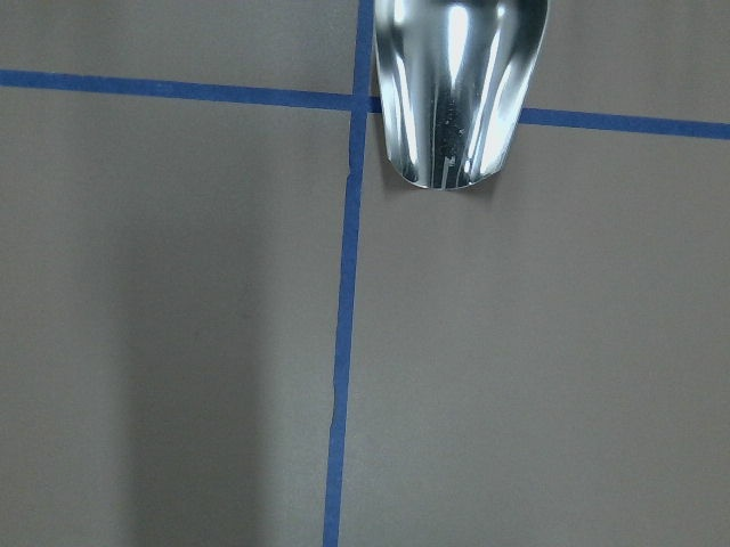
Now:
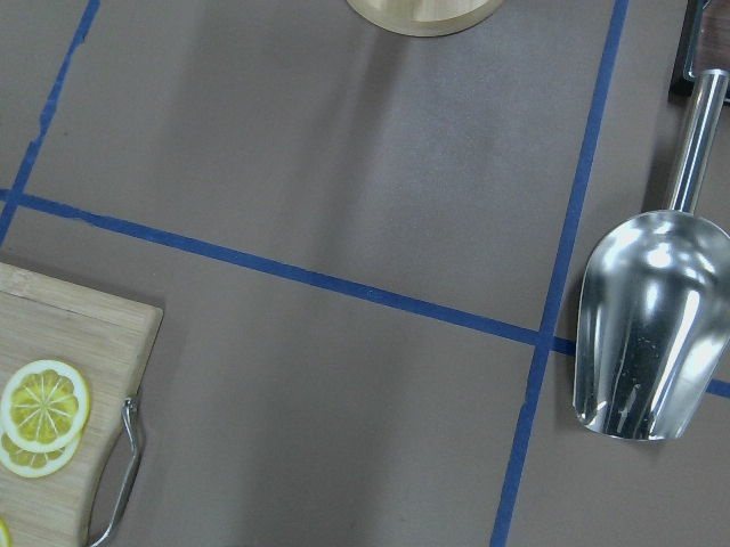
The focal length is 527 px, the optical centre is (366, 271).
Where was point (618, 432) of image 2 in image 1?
[444, 183]
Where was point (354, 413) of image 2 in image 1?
[173, 221]
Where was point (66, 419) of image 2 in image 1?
out of view
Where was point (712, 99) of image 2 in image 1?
out of view
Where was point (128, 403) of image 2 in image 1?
out of view
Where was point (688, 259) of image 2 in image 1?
out of view
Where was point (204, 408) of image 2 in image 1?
[9, 250]
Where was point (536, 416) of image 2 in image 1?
[363, 185]
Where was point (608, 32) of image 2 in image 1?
out of view
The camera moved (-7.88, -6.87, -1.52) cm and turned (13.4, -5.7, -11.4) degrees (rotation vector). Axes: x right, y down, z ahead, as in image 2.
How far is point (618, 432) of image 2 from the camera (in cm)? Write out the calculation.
Match in image 1: (444, 183)
Lens distortion: small
With the camera's turn undone = (444, 183) rotated by (-13.4, 5.7, 11.4) degrees = (501, 329)
Shift in x = 501 - 618 = -117 px
Pixels from centre = 501 - 366 = 135 px
Depth = (focal length · move right - pixels from centre · move ahead) / shift = (527 · (-7.88) - 135 · (-1.52)) / (-117) = (-4152.76 - (-205.2)) / (-117) = -3947.56 / (-117) = 33.7 cm
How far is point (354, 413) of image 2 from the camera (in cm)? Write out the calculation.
Match in image 1: (173, 221)
Lens distortion: small
With the camera's turn undone = (173, 221) rotated by (-13.4, 5.7, 11.4) degrees = (232, 313)
Shift in x = 232 - 354 = -122 px
Pixels from centre = 232 - 366 = -134 px
Depth = (focal length · move right - pixels from centre · move ahead) / shift = (527 · (-7.88) - (-134) · (-1.52)) / (-122) = (-4152.76 - 203.68) / (-122) = -4356.44 / (-122) = 35.7 cm
